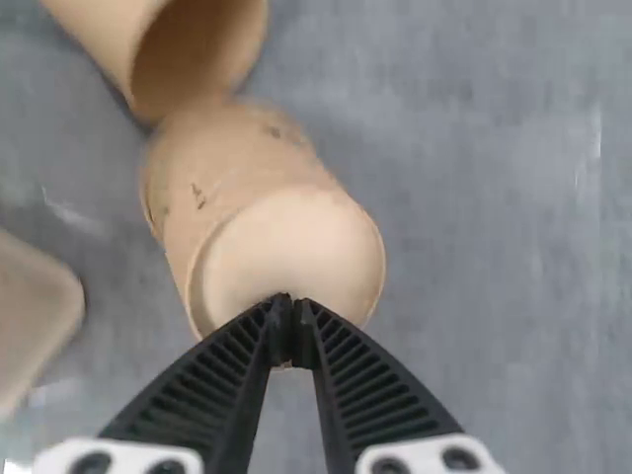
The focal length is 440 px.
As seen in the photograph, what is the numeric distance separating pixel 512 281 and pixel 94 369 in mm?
200

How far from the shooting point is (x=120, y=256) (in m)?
0.202

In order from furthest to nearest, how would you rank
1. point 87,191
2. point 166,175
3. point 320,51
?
point 320,51
point 87,191
point 166,175

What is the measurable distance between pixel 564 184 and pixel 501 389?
0.374ft

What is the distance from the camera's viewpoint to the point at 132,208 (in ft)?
0.676

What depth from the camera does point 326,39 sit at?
23.6cm

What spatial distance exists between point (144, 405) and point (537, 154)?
22.9 cm

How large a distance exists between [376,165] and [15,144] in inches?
6.67

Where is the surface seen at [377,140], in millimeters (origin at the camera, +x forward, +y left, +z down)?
(230, -27, -50)

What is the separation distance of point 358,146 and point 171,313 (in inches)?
4.78

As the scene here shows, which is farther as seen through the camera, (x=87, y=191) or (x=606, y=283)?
(x=606, y=283)

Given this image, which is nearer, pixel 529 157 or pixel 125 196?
pixel 125 196

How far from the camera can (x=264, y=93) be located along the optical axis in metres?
0.225

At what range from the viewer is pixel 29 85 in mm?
209

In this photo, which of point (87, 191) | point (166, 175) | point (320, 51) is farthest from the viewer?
point (320, 51)

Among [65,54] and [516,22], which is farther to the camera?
[516,22]

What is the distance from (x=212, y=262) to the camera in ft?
0.454

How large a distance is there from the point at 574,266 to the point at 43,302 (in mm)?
255

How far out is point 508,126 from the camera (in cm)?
24.2

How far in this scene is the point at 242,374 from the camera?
101 millimetres

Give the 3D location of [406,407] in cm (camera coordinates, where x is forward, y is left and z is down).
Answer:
(9.1, -1.6, 3.5)

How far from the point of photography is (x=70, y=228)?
0.201 metres

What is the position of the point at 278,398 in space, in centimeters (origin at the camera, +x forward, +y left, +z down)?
(20.2, 2.1, 7.3)
